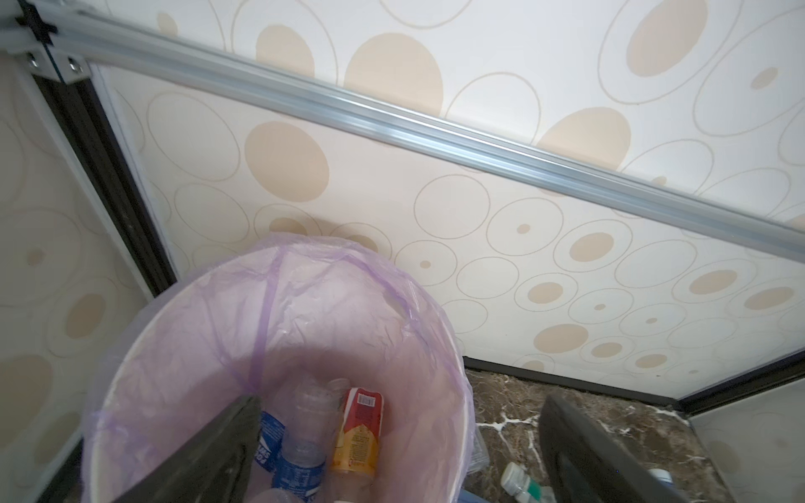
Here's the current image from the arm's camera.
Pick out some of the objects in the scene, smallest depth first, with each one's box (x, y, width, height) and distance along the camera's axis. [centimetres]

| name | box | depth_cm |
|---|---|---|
| clear plastic bottle | [327, 388, 57, 115] | 34.3 |
| clear plastic bottle | [272, 382, 68, 121] | 38.3 |
| clear plastic bottle | [467, 426, 23, 48] | 43.2 |

